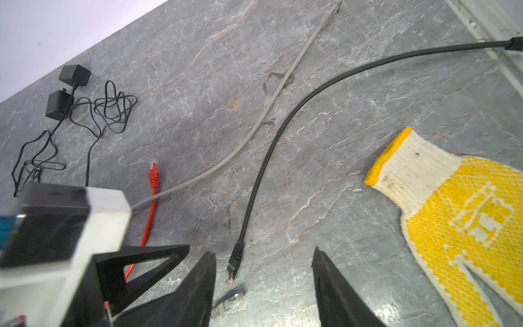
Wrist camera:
**Question:** Could you estimate how far the black plug at x=235, y=259 is from the camera?
**Answer:** 22.1 cm.

**Question:** Tell me the sideways distance I'd have to cover to line up with the black plug at x=235, y=259.
**Answer:** 3.3 cm to the left.

